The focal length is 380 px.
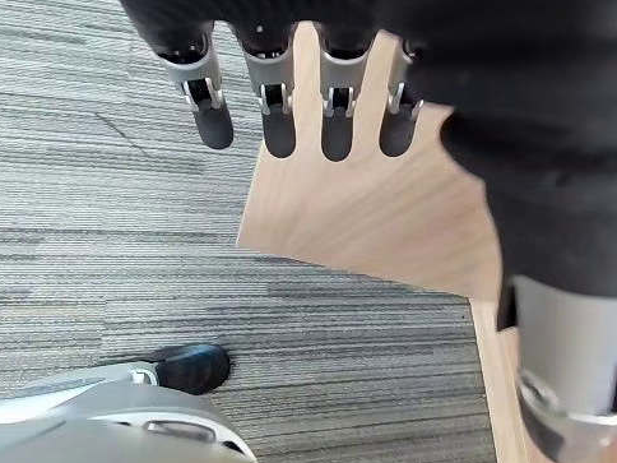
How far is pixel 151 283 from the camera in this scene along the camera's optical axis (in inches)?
22.24

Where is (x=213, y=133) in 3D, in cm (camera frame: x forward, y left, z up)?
(15.4, 3.7, 3.9)

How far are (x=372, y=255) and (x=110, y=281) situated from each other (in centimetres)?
36.5

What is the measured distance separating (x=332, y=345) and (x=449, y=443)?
235mm

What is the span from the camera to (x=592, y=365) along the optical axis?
0.174ft

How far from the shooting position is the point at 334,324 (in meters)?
0.610

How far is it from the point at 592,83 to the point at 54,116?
71.9cm

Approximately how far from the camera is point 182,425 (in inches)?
6.58

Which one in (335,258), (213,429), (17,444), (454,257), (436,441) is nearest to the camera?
(17,444)

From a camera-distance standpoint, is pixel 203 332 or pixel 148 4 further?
pixel 203 332

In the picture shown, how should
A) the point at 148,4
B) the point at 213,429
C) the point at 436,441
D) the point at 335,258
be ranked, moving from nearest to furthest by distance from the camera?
the point at 148,4
the point at 213,429
the point at 335,258
the point at 436,441

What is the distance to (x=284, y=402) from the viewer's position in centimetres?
55.9

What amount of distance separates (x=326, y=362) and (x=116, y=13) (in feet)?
2.248

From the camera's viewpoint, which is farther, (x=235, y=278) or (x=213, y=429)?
(x=235, y=278)

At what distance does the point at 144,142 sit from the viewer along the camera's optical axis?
2.053ft

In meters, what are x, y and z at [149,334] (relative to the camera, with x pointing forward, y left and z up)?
(0.545, 0.216, -0.141)

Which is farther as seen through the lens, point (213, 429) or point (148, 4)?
point (213, 429)

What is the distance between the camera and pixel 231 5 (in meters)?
0.067

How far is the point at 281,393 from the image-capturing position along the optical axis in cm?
56.2

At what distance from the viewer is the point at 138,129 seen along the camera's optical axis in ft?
2.065

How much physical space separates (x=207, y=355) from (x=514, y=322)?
0.527 meters

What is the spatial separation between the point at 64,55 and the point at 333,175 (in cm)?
57.8

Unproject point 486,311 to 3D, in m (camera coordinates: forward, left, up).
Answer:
(0.642, -0.298, -0.134)
